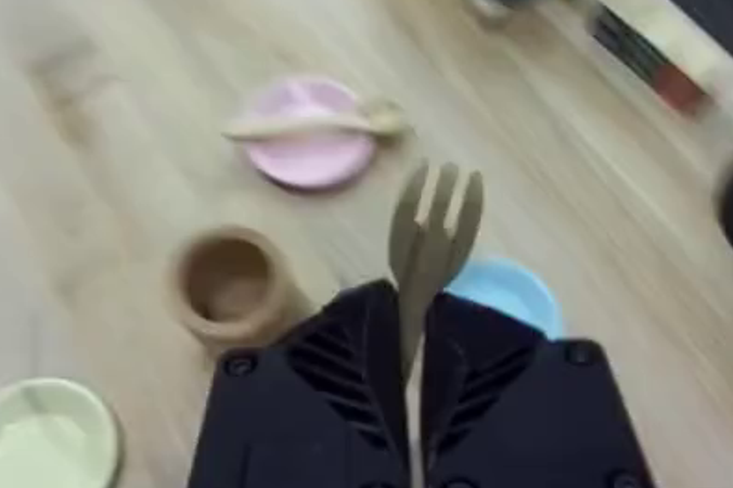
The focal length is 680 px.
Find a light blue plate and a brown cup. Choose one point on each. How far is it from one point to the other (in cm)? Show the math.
Light blue plate: at (496, 284), depth ≈ 38.6 cm
Brown cup: at (236, 294), depth ≈ 35.7 cm
Offset across the image ≈ 14.0 cm
Depth offset = 38.6 − 35.7 = 2.9 cm
Straight-line distance = √(offset across the image² + depth offset²) = √(14.0² + 2.9²) = 14.3 cm
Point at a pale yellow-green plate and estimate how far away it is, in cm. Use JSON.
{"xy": [34, 448], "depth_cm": 34.0}
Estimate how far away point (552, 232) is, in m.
0.408
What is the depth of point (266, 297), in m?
0.347
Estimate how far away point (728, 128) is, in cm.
44.6
